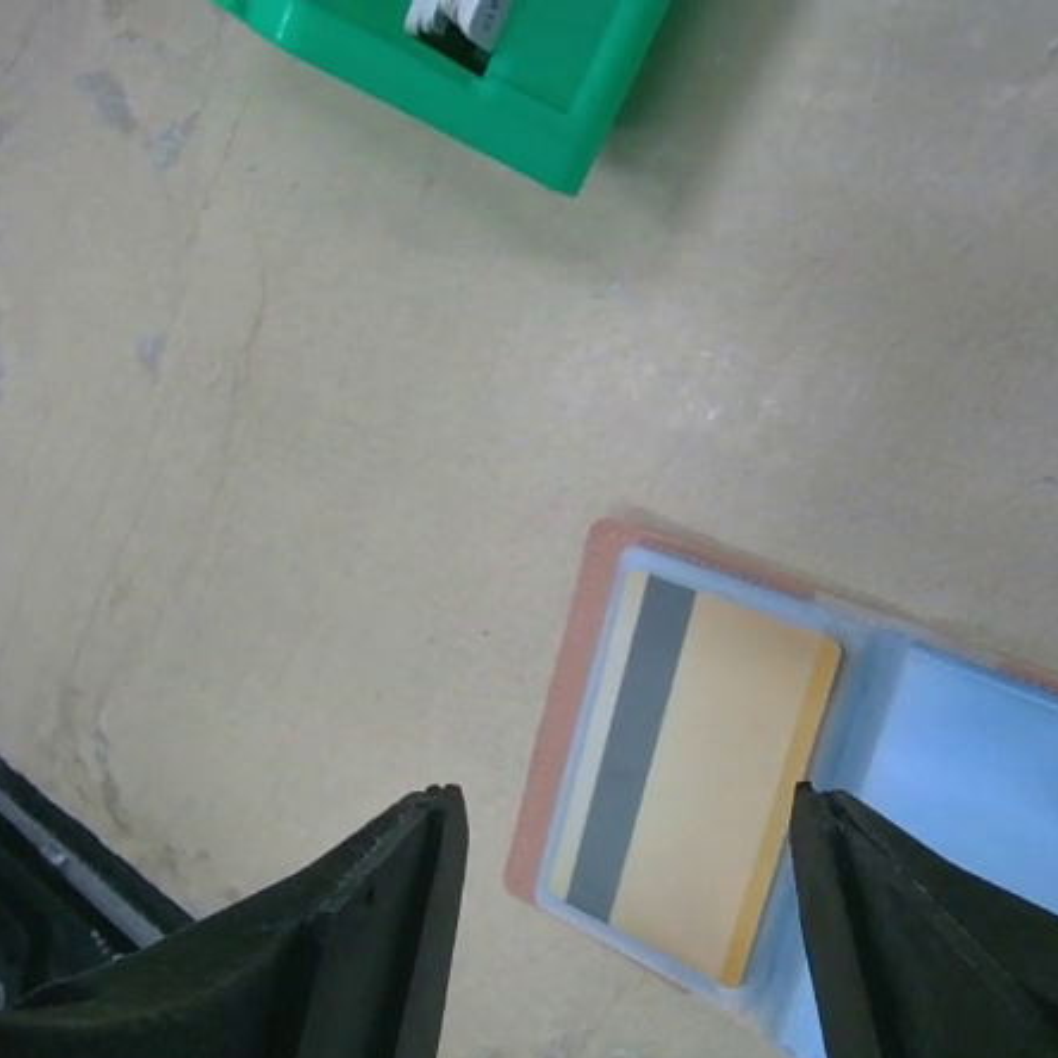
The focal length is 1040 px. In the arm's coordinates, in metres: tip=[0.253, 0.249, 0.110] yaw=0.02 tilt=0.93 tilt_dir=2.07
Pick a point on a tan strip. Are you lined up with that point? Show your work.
Tan strip: at (747, 668)
Going straight down, the gripper lands at: (849, 700)
Gap right in the picture: about -0.023 m
Gap up in the picture: about 0.005 m
Picture right, in the arm's axes = (cos(yaw), sin(yaw)) = (cos(0.02), sin(0.02)) = (1.000, 0.020)
Picture up, in the arm's axes = (-sin(yaw), cos(yaw)) = (-0.020, 1.000)
Move = gap right * picture right + gap up * picture up = -0.023 * (1.000, 0.020) + 0.005 * (-0.020, 1.000) = (-0.023, 0.005) m
New position = tip + move = (0.253, 0.249) + (-0.023, 0.005) = (0.230, 0.254) m
Distance to move = sqrt((-0.023)^2 + 0.005^2) = 0.024 m
Lined up (within 0.02 m)? 0.024 >= 0.02, so no
